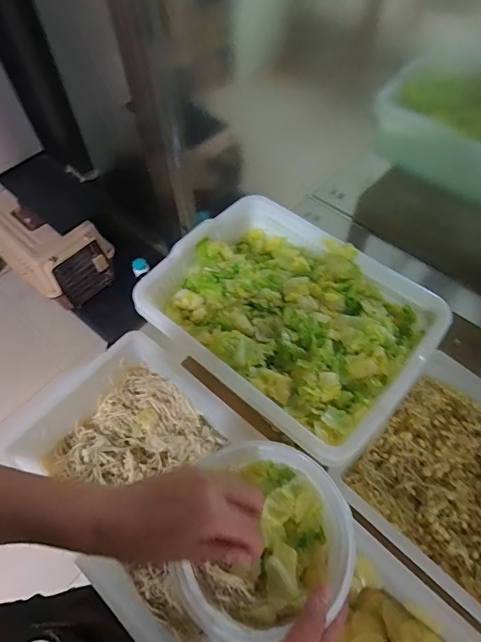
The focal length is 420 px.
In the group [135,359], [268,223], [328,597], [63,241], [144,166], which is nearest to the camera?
[328,597]

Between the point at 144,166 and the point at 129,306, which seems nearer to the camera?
the point at 144,166

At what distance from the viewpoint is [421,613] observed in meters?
0.537

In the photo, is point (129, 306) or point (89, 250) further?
point (129, 306)

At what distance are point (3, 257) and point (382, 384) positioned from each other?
2069 millimetres

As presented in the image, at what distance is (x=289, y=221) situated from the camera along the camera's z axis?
86.4 centimetres

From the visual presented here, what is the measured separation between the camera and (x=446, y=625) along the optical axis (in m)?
0.519

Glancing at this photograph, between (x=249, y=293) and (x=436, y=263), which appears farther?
(x=436, y=263)

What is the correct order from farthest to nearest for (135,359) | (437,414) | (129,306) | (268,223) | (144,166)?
(129,306) → (144,166) → (268,223) → (135,359) → (437,414)

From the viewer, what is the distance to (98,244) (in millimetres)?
1739

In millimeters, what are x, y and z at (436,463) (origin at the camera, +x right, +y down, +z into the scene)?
(292, 213, 622)

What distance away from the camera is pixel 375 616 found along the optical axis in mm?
560

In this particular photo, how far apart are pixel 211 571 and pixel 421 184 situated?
3.211ft

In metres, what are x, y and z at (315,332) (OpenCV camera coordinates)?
(0.116, 0.018, 0.646)

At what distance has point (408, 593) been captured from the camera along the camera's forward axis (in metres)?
0.542

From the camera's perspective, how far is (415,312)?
0.692 m

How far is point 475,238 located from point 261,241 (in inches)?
21.83

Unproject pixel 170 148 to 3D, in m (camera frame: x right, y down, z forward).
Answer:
(-0.251, -0.623, 1.505)

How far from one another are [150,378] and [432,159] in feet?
2.714

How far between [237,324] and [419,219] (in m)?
0.655

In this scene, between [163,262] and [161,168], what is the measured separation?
1434 mm

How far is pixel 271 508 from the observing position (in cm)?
40.2

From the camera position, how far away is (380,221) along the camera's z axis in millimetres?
1093
